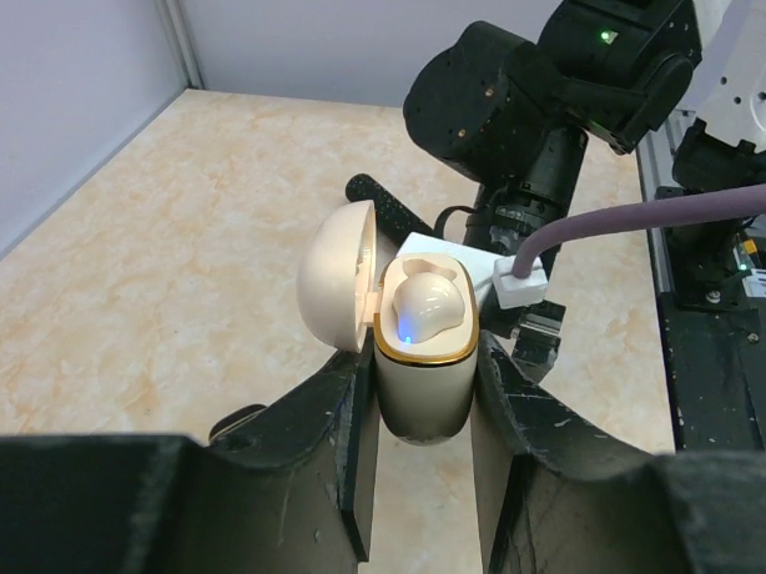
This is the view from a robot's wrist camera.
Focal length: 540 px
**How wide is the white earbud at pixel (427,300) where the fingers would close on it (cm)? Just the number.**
1.4

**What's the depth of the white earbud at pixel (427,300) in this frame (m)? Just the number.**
0.109

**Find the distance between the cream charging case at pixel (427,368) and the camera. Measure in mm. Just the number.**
105

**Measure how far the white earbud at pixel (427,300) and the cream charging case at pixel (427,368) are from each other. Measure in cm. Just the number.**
1.4

